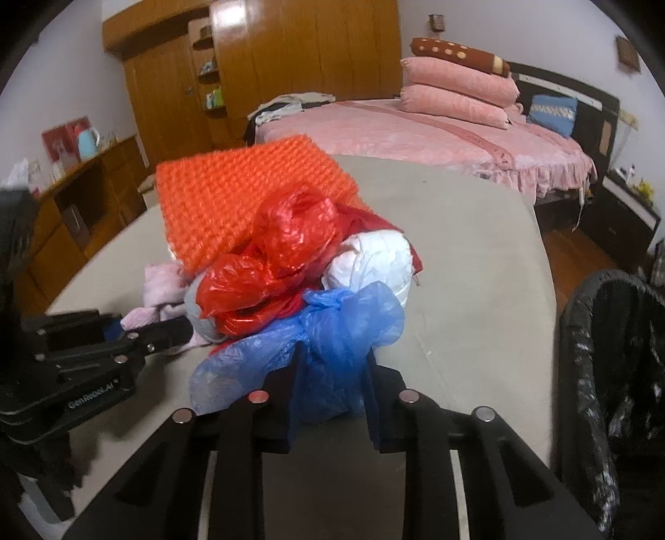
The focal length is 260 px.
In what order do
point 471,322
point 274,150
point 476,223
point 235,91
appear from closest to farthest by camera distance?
point 471,322
point 274,150
point 476,223
point 235,91

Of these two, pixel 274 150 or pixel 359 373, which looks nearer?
pixel 359 373

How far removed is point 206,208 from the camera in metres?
0.147

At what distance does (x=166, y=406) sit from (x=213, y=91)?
10.896 feet

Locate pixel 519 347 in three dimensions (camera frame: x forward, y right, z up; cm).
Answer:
(13.3, 12.5, -4.3)

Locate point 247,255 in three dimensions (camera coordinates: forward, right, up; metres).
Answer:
(0.128, -0.045, 0.015)

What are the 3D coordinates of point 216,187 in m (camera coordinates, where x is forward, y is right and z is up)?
(0.158, -0.082, 0.068)

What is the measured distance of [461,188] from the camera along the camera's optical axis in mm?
295

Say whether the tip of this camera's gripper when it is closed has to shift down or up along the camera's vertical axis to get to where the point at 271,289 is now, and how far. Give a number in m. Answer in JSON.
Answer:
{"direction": "up", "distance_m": 0.034}

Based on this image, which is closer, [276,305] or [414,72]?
[276,305]

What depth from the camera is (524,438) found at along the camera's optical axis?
0.301 feet

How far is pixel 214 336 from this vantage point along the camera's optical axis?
14.6 cm

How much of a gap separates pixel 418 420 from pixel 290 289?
0.085 m

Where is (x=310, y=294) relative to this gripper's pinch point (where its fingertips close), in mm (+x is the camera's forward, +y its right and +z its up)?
(-9, -12, 31)

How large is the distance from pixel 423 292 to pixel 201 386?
0.154 m

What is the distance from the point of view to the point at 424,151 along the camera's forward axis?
1.931 feet

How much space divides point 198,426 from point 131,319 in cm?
10.4

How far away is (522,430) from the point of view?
0.313ft

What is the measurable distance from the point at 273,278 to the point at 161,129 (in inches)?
147.42

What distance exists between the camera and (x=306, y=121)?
93.1 centimetres

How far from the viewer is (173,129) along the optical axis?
242.1 cm

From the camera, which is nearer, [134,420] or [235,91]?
[134,420]

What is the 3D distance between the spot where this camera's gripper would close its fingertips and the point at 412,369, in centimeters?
4.7

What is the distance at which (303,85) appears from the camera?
232.2cm

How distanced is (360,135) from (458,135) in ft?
1.275

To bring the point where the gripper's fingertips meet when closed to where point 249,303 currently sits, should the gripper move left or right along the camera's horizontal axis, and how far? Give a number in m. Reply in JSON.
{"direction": "left", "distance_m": 0.040}

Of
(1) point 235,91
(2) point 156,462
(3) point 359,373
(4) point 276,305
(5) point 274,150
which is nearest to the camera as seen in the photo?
(2) point 156,462
